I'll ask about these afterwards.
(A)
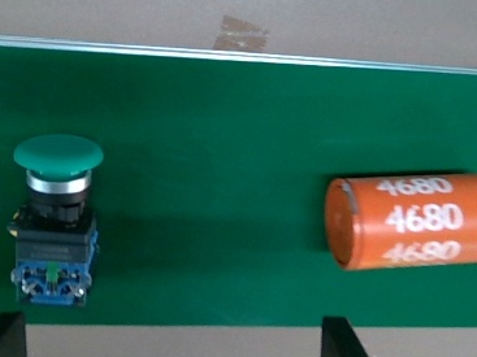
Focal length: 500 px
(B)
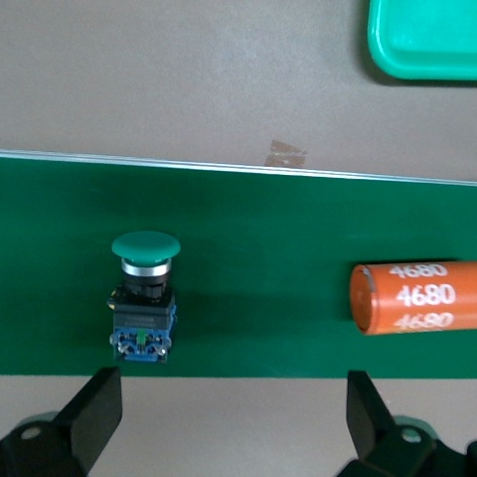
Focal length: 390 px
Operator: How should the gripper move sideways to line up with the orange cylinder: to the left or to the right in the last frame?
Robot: right
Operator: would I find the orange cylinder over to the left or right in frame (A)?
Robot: right
